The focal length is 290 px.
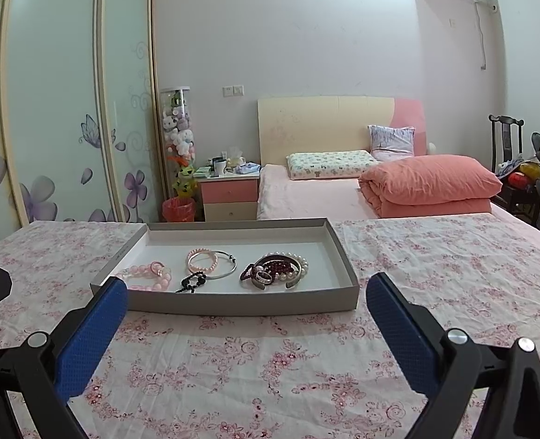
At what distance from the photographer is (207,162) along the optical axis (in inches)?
95.17

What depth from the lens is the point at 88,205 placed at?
4.512ft

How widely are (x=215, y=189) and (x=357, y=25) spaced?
1.857m

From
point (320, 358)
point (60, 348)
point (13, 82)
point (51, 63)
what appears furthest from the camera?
point (51, 63)

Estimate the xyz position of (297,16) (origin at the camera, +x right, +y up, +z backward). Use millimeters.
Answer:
(263, 1682, -1959)

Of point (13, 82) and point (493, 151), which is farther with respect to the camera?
point (493, 151)

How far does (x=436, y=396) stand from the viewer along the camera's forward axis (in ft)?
0.158

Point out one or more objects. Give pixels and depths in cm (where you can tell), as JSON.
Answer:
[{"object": "shallow grey tray", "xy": [248, 304], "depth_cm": 30.5}, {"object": "pink bead bracelet", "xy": [148, 271]}, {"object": "thin silver bangle", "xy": [218, 264]}, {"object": "floral cloth", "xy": [248, 381], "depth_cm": 22.9}]

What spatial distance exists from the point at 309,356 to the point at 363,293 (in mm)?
121

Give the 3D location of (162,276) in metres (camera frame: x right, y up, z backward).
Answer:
(-0.147, -0.081, -0.375)

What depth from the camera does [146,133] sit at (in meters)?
2.081

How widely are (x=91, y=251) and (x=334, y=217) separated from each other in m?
1.114

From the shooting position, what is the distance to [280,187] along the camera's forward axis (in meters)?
1.817

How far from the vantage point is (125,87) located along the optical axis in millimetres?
1681

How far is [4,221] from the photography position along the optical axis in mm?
729

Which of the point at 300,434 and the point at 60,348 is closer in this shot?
the point at 60,348

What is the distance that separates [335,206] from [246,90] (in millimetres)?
1328

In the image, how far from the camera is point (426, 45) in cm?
200.4
